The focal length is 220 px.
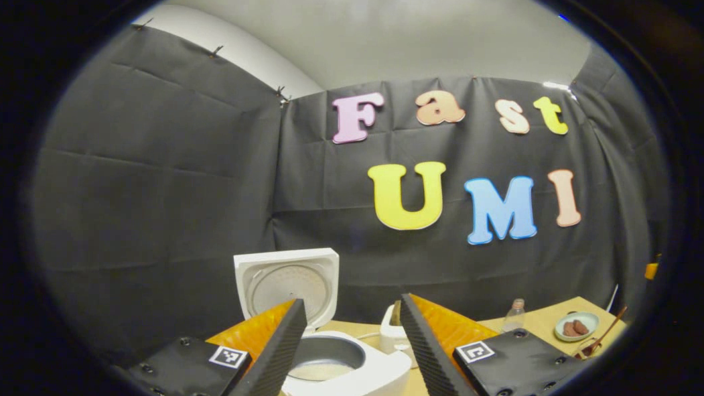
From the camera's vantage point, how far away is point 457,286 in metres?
0.789

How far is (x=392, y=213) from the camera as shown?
0.927 metres

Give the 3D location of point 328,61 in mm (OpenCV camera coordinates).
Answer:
(-311, -2176, 2426)

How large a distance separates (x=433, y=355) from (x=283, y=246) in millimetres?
1057

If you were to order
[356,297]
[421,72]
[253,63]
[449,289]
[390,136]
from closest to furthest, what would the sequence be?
[449,289]
[356,297]
[390,136]
[253,63]
[421,72]

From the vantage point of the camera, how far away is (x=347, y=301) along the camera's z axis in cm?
89.7

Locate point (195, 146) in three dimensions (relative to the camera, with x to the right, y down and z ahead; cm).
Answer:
(-68.0, -26.5, 72.6)

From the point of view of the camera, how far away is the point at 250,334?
0.085m

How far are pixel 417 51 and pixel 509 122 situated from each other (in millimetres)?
2047

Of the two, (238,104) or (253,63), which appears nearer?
(238,104)

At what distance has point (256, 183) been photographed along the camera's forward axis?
1.065 meters

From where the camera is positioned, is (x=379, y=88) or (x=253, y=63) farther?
(x=253, y=63)

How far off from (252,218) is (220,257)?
0.966 feet

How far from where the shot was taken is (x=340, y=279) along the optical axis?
3.038 ft

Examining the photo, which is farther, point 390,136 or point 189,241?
point 390,136

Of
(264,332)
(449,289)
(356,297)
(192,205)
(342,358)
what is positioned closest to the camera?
(264,332)

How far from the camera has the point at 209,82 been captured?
2.450 ft

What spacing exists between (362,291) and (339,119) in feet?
3.364

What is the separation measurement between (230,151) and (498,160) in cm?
130.5

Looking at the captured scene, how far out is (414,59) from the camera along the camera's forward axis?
2216mm

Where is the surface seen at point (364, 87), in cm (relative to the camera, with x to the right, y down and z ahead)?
(7.8, -77.7, 116.0)

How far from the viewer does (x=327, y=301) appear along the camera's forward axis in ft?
1.583

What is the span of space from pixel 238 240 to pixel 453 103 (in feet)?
4.463
